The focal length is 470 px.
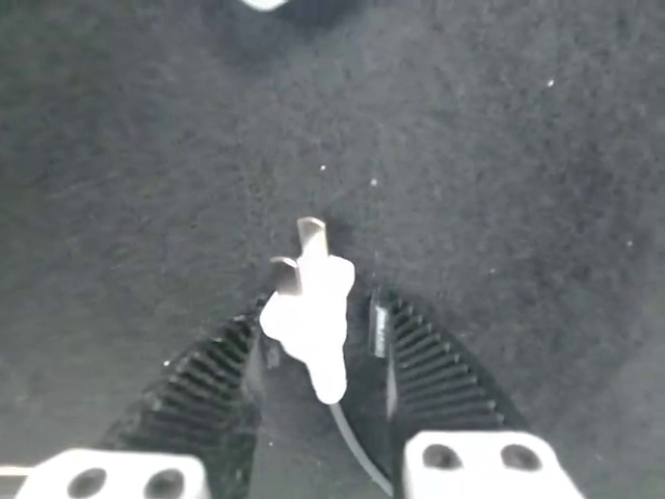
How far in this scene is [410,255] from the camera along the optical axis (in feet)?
0.37

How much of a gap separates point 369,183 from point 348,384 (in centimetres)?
5.5

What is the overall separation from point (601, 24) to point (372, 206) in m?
0.06

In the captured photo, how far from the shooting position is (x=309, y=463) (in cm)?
13.5

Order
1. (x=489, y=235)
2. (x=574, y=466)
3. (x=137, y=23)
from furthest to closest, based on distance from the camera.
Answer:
1. (x=574, y=466)
2. (x=489, y=235)
3. (x=137, y=23)

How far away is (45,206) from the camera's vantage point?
0.10 m

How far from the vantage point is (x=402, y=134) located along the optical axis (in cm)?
10.2

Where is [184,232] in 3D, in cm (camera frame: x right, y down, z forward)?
(-3.2, -0.2, 10.8)

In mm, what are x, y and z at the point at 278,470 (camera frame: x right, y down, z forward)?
(-14, 65, 135)

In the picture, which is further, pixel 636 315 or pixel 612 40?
pixel 636 315

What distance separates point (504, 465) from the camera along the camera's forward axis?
0.07 meters

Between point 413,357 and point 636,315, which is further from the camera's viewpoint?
point 636,315

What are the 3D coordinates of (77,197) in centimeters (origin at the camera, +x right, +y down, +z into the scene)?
(-5.4, -1.0, 10.3)

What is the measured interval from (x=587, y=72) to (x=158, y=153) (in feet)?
0.30

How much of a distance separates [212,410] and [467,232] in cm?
6.8

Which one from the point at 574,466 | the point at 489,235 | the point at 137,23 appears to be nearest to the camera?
the point at 137,23

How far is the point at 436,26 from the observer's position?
95 millimetres

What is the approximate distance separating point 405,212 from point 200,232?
0.05 m

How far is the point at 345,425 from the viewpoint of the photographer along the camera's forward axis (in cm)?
13.0

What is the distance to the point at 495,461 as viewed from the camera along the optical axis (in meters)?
0.07

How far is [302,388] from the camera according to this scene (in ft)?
0.41

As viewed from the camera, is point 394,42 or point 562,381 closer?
point 394,42
